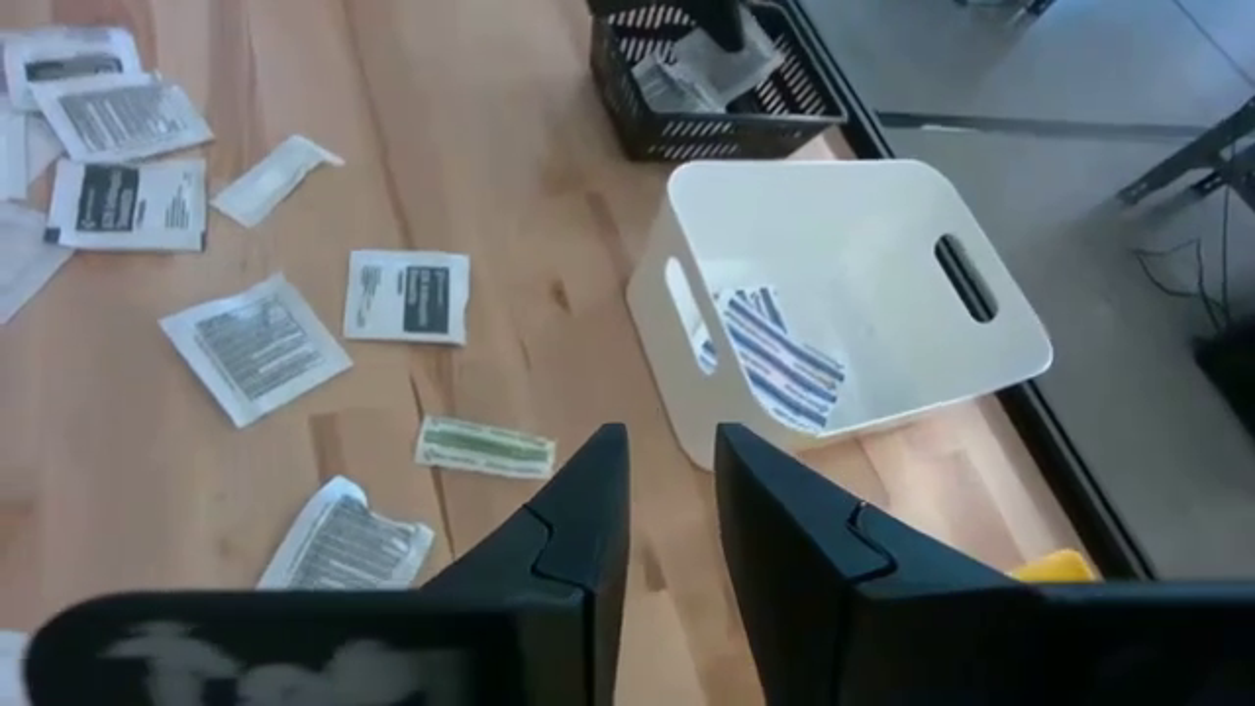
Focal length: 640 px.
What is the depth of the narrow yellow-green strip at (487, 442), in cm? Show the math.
Real size ≈ 2.2 cm
Edges: (483, 474), (490, 425)
Size in pixels = sqrt((490 - 483)^2 + (474 - 425)^2) = 49 px
Distance from the camera = focal length * real size / size in pixels = 640 * 2.2 / 49 = 28.7 cm
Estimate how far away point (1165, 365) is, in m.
2.045
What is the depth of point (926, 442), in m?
0.379
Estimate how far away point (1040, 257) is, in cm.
209.9
